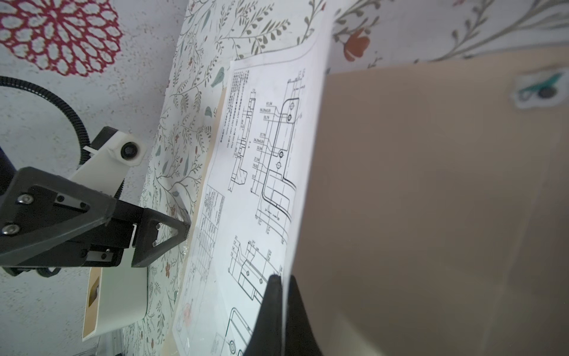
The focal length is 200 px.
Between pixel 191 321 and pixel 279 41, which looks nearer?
pixel 279 41

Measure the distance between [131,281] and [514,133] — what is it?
1.443 ft

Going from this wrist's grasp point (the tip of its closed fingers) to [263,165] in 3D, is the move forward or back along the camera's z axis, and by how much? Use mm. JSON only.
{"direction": "forward", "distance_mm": 61}

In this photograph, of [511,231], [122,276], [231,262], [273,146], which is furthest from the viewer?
[122,276]

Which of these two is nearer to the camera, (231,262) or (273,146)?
(273,146)

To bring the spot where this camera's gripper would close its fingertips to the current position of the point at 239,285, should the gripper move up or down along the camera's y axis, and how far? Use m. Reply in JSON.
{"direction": "down", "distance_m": 0.035}

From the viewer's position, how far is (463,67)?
8.0cm

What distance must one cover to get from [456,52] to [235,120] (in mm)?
162

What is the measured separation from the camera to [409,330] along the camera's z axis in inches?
3.20

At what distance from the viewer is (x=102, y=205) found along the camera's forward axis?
5.85 inches

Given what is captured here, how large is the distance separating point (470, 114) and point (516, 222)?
0.038 meters

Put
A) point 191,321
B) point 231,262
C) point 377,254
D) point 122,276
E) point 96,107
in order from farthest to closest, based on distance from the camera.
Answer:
point 96,107 > point 122,276 > point 191,321 > point 231,262 > point 377,254

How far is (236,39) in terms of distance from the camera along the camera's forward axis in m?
0.217

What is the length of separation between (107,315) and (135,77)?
1.326ft

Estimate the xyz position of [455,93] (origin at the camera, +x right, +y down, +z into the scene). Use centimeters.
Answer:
(7.0, -3.0, 8.0)

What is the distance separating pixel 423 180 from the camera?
83 mm

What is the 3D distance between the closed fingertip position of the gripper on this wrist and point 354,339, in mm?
44

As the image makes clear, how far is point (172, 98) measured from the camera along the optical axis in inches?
14.07

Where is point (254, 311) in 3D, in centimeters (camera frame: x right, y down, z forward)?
(-2.0, 9.4, 14.4)

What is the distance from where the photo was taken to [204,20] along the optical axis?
11.53 inches

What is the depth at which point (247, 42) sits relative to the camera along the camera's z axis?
0.201 meters

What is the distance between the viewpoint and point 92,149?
22.2 cm

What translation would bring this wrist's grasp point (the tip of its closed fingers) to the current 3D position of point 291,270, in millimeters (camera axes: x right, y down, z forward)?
(7, 7, 32)

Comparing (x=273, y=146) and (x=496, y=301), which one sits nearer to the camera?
(x=496, y=301)

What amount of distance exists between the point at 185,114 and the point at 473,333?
13.54 inches

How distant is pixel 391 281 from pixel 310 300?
49 millimetres

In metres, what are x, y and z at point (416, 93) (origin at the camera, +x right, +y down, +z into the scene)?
(0.061, -0.034, 0.089)
